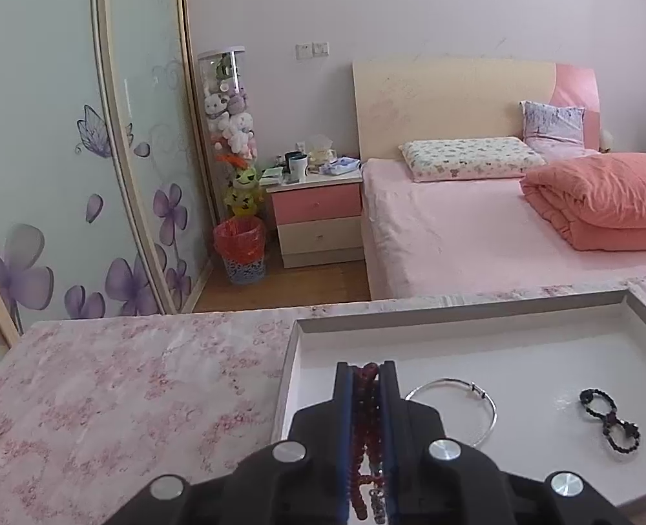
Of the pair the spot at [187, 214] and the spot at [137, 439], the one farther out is the spot at [187, 214].
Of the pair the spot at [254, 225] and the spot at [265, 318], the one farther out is the spot at [254, 225].
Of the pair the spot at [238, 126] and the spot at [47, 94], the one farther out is the spot at [238, 126].
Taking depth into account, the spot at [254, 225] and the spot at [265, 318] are 5.5 ft apart.
